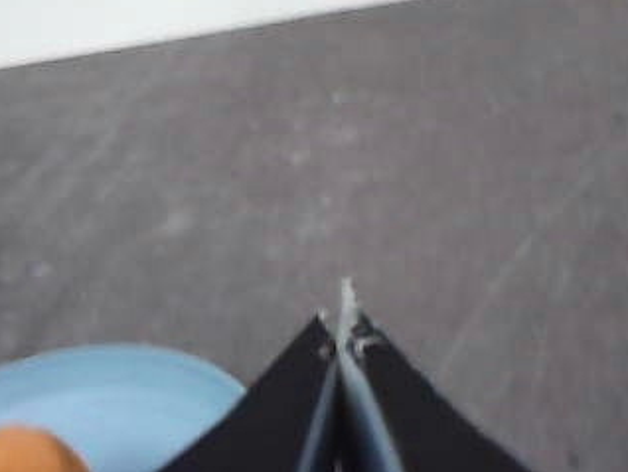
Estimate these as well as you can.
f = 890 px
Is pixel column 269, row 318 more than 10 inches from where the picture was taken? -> Yes.
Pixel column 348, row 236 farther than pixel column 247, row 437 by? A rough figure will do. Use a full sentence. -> The depth of pixel column 348, row 236 exceeds that of pixel column 247, row 437 by 14 inches.
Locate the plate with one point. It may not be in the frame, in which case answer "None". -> column 87, row 411
